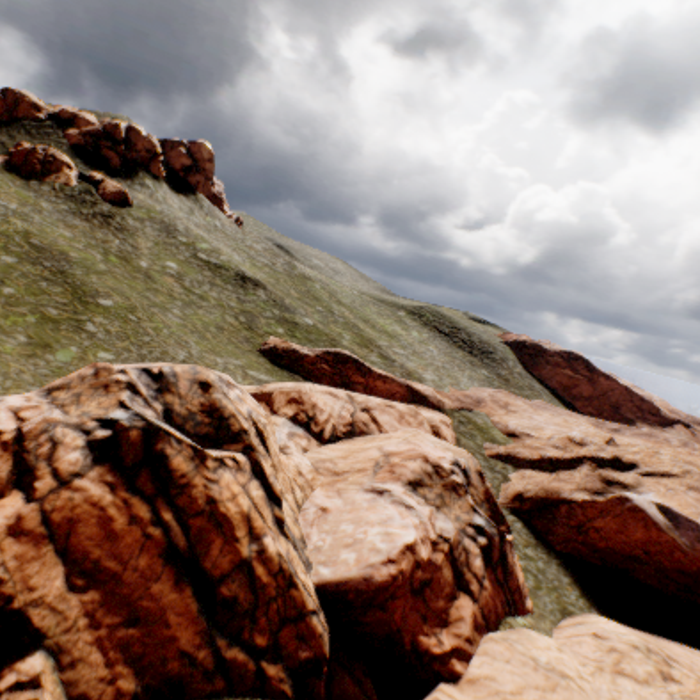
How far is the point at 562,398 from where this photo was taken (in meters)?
82.9

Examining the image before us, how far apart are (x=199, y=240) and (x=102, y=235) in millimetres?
12625

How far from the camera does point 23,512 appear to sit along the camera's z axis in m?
15.9

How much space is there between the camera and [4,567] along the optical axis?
48.9 ft

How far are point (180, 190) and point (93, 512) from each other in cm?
5943

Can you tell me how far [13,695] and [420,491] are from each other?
745 inches

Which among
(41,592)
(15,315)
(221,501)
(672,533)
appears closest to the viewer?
(41,592)

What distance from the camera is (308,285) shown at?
232 ft

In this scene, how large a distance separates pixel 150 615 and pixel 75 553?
3.03 metres

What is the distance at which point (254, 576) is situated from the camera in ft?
65.2

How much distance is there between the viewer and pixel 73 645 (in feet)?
50.6

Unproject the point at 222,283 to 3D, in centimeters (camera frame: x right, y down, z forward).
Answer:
(-1263, -656, 5472)

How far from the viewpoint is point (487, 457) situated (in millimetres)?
48703

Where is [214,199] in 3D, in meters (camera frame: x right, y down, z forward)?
(-19.17, -20.96, 77.31)

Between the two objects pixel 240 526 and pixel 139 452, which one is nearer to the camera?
pixel 139 452

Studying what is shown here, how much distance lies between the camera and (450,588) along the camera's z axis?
2512cm

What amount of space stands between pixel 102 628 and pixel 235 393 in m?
11.0

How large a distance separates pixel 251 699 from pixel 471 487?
16.7 meters

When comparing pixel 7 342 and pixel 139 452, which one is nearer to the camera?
pixel 139 452

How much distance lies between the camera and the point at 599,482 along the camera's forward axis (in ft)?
139

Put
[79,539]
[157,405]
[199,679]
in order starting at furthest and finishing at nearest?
[157,405] → [199,679] → [79,539]

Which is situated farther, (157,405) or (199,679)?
(157,405)

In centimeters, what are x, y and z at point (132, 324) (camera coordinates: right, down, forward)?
(-1487, -176, 3743)
